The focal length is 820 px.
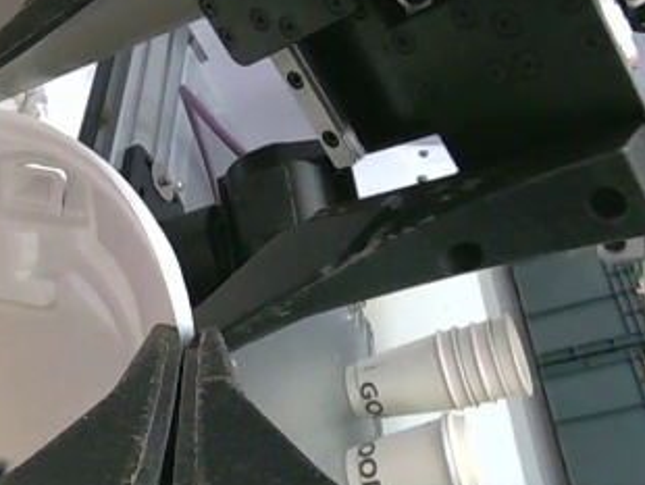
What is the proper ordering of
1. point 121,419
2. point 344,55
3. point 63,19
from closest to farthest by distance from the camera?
point 121,419 < point 63,19 < point 344,55

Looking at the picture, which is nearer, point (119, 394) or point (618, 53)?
point (119, 394)

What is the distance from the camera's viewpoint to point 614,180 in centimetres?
17.3

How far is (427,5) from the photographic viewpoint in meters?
0.198

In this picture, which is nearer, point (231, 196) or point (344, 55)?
point (344, 55)

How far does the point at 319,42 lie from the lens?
0.745 ft

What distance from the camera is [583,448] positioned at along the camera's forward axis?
2.441 metres

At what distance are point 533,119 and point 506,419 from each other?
2418mm

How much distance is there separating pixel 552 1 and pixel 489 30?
0.59 inches

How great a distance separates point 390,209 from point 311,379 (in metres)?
0.610

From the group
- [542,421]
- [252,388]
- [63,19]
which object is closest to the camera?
[63,19]

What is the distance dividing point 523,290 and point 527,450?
53.8cm

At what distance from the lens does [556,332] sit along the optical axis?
8.734 feet

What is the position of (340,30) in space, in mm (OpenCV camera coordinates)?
(4, -58, 225)

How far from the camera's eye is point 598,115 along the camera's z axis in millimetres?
182

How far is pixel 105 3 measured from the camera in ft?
1.149

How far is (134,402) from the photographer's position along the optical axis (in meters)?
0.102

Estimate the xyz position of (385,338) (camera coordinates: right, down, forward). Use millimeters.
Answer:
(88, 139, 1204)

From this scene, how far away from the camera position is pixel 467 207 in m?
0.185

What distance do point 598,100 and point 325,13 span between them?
68mm

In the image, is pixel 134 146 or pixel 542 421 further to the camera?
pixel 542 421

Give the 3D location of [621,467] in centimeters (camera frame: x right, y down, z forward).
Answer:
(82.6, 62.9, 238.8)

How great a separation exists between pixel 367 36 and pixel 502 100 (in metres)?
0.048
